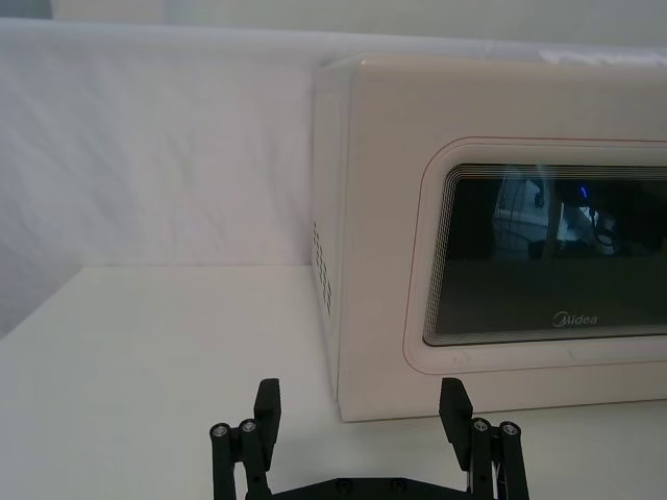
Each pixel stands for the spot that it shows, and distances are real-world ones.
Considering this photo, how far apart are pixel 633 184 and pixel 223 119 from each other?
1.364 feet

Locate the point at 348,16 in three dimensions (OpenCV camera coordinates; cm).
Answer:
(1.6, -32.5, 56.9)

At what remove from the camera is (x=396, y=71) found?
20.4 centimetres

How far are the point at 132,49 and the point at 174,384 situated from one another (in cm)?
36.3

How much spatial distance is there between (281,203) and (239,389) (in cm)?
26.6

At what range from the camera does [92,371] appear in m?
0.354

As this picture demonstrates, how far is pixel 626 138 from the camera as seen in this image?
232 mm

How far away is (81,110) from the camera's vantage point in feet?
1.543

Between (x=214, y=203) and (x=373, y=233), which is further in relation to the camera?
(x=214, y=203)

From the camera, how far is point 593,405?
0.330 metres

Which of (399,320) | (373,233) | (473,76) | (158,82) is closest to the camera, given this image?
(473,76)

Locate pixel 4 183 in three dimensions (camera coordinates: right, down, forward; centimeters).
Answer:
(-39.8, -7.9, 49.0)

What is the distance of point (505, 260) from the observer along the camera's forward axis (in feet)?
0.866

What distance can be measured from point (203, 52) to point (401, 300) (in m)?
0.378

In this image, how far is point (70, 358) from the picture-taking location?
1.207 ft

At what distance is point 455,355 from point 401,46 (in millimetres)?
378

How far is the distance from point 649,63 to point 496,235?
0.449m

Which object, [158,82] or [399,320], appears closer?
[399,320]

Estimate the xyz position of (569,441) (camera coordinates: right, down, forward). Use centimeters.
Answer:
(16.8, 13.9, 29.6)

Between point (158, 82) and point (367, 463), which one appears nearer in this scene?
point (367, 463)

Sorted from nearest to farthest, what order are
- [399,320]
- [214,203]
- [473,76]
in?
1. [473,76]
2. [399,320]
3. [214,203]

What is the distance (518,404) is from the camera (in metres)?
0.310

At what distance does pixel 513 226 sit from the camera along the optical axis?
254 mm
